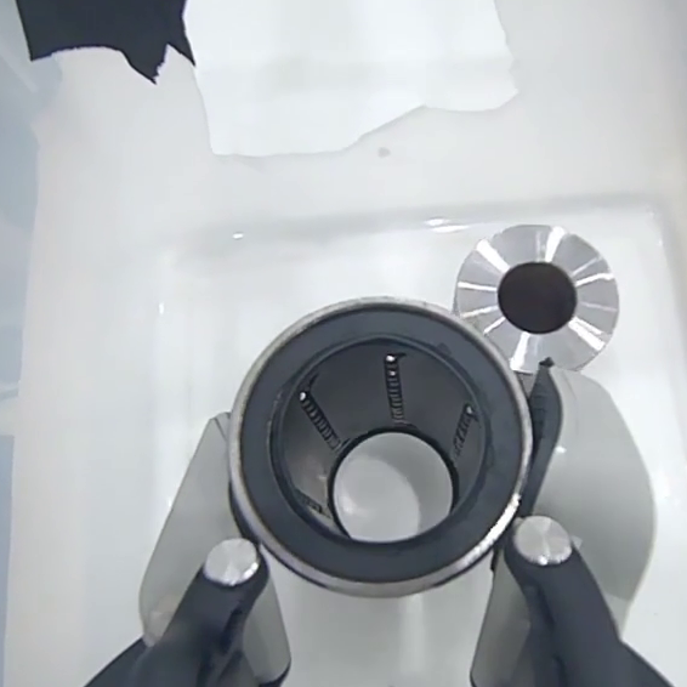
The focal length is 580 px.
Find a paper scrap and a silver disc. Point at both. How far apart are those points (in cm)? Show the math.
Paper scrap: at (346, 51), depth: about 13.0 cm
Silver disc: at (538, 296), depth: about 13.6 cm
Gap across the image: about 7.1 cm
Depth gap = 13.6 - 13.0 = 0.6 cm
Total distance = sqrt(gap across the image^2 + depth gap^2) = sqrt(7.1^2 + 0.6^2) = 7.1 cm
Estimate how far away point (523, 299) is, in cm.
13.6
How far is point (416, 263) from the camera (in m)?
0.192
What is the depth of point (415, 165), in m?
0.172
